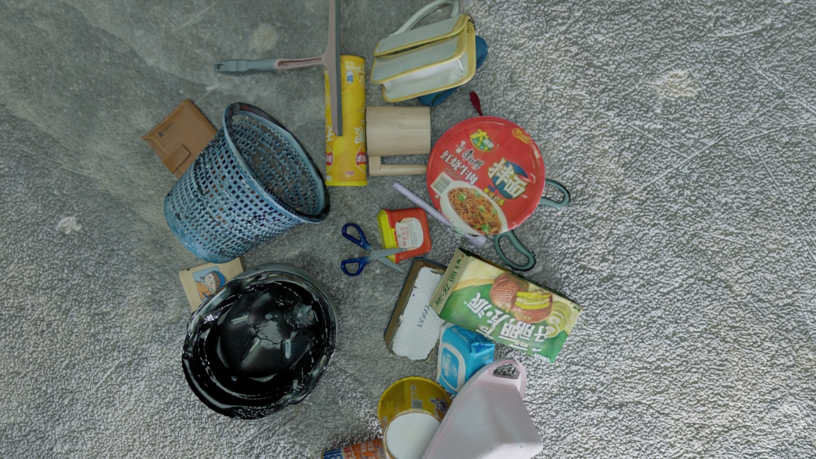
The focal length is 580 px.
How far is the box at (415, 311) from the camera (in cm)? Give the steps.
Edges: (435, 262), (403, 357)
Real size across the line of sight ≈ 17.3 cm
Size in the image = √((435 − 403)² + (357 − 262)²) = 100 px
Depth = focal length × real size / size in the image = 580 × 17.3 / 100 = 100.3 cm
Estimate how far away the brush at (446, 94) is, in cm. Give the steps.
Edges: (486, 41), (424, 105)
Real size across the line of sight ≈ 14.6 cm
Size in the image = √((486 − 424)² + (105 − 41)²) = 89 px
Depth = focal length × real size / size in the image = 580 × 14.6 / 89 = 95.1 cm
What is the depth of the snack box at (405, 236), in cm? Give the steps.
Edges: (388, 209), (396, 263)
Real size across the line of sight ≈ 9.2 cm
Size in the image = √((396 − 388)² + (263 − 209)²) = 55 px
Depth = focal length × real size / size in the image = 580 × 9.2 / 55 = 97.0 cm
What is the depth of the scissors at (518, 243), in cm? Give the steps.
Edges: (553, 180), (506, 265)
Real size across the line of sight ≈ 16.9 cm
Size in the image = √((553 − 506)² + (265 − 180)²) = 97 px
Depth = focal length × real size / size in the image = 580 × 16.9 / 97 = 101.1 cm
